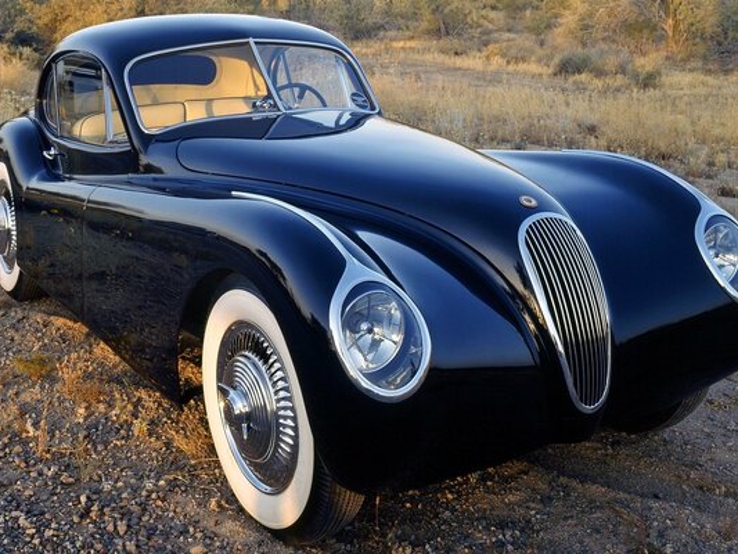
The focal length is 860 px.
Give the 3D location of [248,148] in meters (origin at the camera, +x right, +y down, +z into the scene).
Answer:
(-0.51, -0.54, 3.64)

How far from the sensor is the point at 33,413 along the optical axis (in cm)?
385

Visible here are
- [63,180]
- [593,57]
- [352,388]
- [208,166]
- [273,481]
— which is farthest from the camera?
[593,57]

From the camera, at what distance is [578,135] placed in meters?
11.9

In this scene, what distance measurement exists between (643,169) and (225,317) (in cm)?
194

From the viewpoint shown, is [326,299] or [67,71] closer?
[326,299]

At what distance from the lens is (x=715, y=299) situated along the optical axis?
315cm

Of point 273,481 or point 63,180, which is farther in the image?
point 63,180

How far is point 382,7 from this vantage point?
43.8m

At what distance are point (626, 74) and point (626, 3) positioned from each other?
1118cm

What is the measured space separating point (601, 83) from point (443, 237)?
60.2 feet

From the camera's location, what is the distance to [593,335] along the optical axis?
9.34ft

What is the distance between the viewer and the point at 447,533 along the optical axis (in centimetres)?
294

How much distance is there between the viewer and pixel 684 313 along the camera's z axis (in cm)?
307

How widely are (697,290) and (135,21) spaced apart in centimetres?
316

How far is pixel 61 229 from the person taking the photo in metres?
4.20

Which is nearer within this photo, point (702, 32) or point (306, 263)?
point (306, 263)

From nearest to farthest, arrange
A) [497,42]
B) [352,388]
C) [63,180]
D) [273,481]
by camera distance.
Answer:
[352,388] → [273,481] → [63,180] → [497,42]

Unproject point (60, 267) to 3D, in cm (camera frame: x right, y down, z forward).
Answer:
(-153, -4, 429)

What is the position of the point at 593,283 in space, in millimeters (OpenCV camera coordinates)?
(765, 21, 2941)

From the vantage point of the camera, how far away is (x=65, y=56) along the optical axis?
189 inches

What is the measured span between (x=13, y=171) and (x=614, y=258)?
3.46 meters

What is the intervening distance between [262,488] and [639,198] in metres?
1.88
